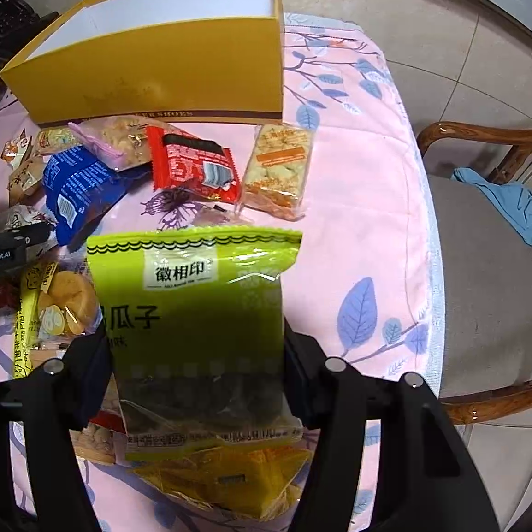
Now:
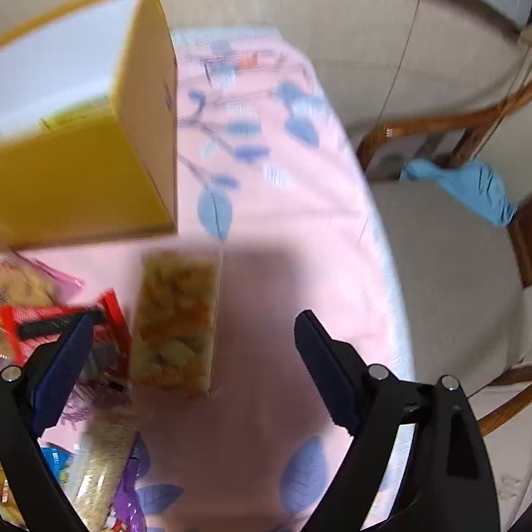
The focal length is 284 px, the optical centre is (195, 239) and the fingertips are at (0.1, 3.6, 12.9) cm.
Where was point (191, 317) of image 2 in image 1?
[293, 154]
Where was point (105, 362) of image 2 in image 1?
[224, 178]
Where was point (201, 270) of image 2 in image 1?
[301, 133]
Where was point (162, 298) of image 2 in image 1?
[274, 142]
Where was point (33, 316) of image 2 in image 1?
[177, 132]
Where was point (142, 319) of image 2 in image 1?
[258, 151]
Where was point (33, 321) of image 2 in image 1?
[176, 135]
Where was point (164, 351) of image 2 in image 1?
[272, 170]
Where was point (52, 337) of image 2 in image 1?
[189, 147]
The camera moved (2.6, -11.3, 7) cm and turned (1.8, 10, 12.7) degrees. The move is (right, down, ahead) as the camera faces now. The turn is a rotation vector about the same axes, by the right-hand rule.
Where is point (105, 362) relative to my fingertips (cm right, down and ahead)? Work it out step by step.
In image 1: (224, 178)
Lens distortion: too large to triangulate
Estimated depth ≈ 15.2 cm
Right of the camera ≈ -5.4 cm
Down from the camera ≈ 7.4 cm
From the fingertips = (right, down, depth) - fingertips = (-5.4, 7.4, 15.2) - (0.1, 3.6, 12.9) = (-5.5, 3.8, 2.3) cm
Between the fingers? no
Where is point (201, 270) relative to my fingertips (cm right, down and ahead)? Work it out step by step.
In image 1: (301, 133)
Lens distortion: too large to triangulate
Estimated depth ≈ 16.0 cm
Right of the camera = (x - centre x) · depth / focal length = (201 - 195) · 16.0 / 284 = 0.3 cm
Down from the camera = (y - centre y) · depth / focal length = (270 - 239) · 16.0 / 284 = 1.7 cm
From the fingertips = (right, down, depth) - fingertips = (0.3, 1.7, 16.0) - (0.1, 3.6, 12.9) = (0.2, -1.9, 3.1) cm
Between the fingers? no
